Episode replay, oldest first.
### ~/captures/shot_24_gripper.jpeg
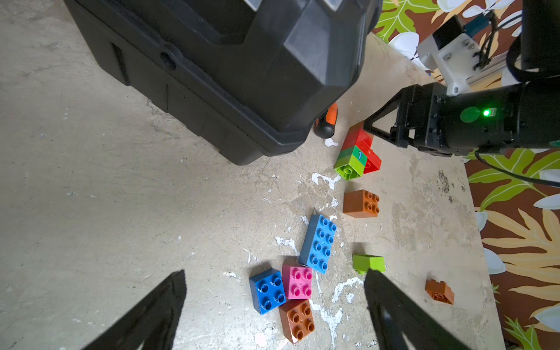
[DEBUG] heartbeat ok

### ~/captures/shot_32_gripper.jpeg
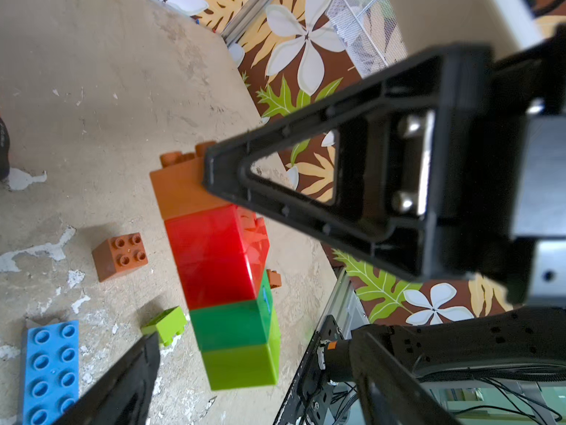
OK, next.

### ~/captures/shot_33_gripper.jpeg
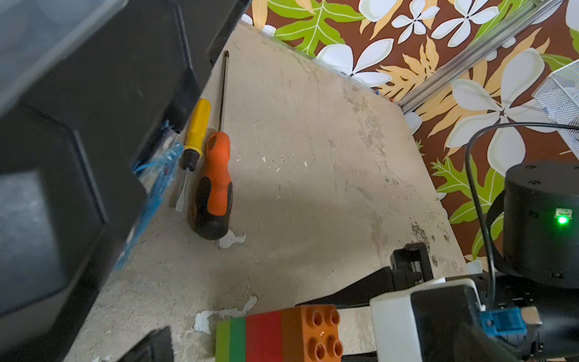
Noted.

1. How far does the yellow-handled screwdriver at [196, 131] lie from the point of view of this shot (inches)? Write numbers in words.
Twelve inches.
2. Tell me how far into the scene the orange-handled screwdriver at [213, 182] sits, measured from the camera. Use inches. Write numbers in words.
Eleven inches.
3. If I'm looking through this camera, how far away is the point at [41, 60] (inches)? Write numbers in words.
Three inches.
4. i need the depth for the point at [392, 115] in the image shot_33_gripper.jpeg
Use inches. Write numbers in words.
Twenty-eight inches.
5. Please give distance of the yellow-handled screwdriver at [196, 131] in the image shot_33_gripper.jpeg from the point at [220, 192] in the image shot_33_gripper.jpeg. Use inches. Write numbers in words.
Three inches.
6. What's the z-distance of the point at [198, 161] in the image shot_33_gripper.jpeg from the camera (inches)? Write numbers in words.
Twelve inches.
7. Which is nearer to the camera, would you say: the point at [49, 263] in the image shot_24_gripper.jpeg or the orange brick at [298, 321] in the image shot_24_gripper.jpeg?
The point at [49, 263] in the image shot_24_gripper.jpeg.
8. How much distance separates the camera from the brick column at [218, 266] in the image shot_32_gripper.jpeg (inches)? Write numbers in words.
Four inches.
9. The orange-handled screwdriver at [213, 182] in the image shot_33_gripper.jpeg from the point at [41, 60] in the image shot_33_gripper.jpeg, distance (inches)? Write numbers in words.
Eight inches.
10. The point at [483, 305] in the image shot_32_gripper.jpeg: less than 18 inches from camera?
No.
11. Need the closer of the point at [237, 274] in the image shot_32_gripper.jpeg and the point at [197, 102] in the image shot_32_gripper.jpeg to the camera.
The point at [237, 274] in the image shot_32_gripper.jpeg.
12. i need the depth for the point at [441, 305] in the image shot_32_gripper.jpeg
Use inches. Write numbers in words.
Twenty-seven inches.
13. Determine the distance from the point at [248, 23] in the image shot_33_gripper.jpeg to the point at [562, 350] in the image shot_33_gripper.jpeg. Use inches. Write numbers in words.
Twenty-one inches.
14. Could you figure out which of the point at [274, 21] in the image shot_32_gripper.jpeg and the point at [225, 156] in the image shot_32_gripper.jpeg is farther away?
The point at [274, 21] in the image shot_32_gripper.jpeg.
